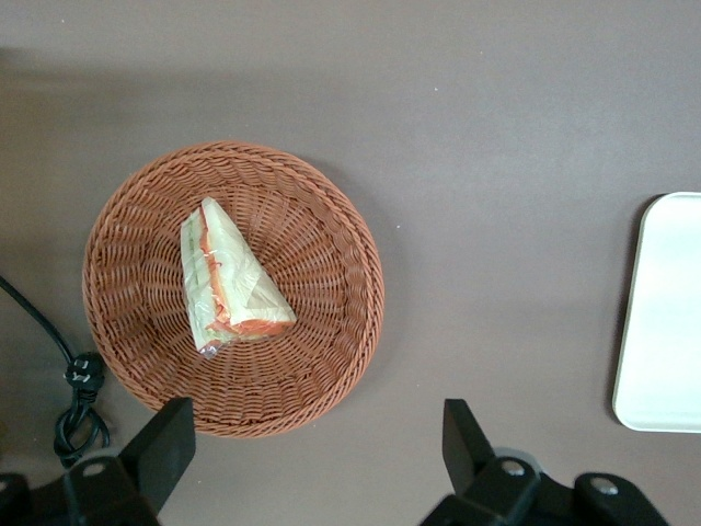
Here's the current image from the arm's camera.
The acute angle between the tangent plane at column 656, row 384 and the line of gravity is 89°.
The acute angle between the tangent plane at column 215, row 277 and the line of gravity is 45°.
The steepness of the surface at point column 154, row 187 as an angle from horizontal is 60°.
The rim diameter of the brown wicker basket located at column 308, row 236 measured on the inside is 0.27m.
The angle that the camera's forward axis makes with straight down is 10°.
